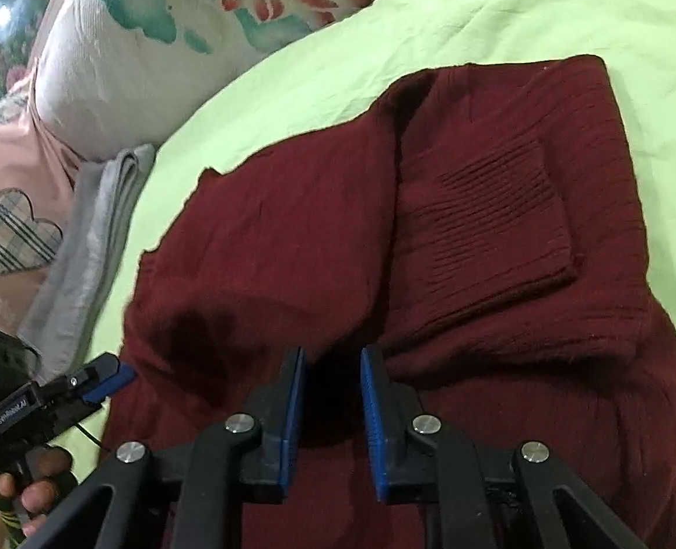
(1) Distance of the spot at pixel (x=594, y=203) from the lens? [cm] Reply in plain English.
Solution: I'd say 11.0cm.
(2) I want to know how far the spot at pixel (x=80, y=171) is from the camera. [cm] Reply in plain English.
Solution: About 63.8cm from the camera.
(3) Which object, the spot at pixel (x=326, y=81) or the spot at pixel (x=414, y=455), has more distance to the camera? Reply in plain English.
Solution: The spot at pixel (x=326, y=81) is the more distant one.
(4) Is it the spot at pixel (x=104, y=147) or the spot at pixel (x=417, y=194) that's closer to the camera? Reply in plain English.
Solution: The spot at pixel (x=417, y=194) is nearer the lens.
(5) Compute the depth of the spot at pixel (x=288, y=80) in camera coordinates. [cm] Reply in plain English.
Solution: The camera is 37.3cm from the spot at pixel (x=288, y=80).
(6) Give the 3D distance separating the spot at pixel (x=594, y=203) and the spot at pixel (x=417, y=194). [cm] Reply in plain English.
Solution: Straight line: 9.5cm.
